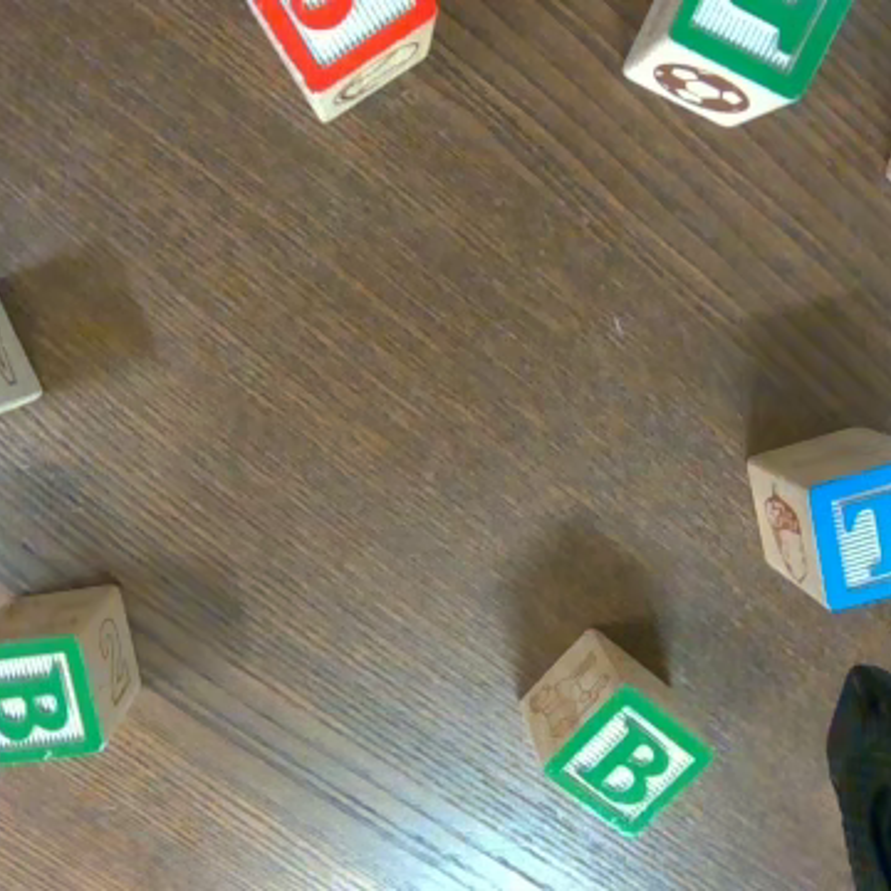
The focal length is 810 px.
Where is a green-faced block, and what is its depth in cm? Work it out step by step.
Location: (48, 664)
Edge pixels: (34, 598), (60, 755)
Apparent size = √((60 - 34)² + (755 - 598)²) = 159 px
Real size ≈ 3.9 cm
Depth = focal length × real size / apparent size = 810 × 3.9 / 159 = 19.9 cm
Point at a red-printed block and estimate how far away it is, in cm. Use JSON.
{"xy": [350, 40], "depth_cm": 15.5}
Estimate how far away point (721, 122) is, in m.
0.186
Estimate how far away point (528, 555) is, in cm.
20.8
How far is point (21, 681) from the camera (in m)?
0.182
